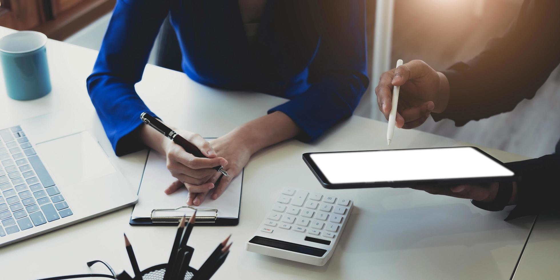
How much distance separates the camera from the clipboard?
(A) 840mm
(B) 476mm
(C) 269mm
A
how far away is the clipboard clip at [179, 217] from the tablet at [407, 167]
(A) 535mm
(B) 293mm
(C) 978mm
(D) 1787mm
B
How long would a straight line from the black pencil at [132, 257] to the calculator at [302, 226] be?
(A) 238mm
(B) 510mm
A
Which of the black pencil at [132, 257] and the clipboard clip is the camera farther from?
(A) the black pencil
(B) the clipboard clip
B
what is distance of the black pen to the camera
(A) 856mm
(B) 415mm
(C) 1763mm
A
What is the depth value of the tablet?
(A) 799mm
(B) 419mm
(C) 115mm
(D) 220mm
A
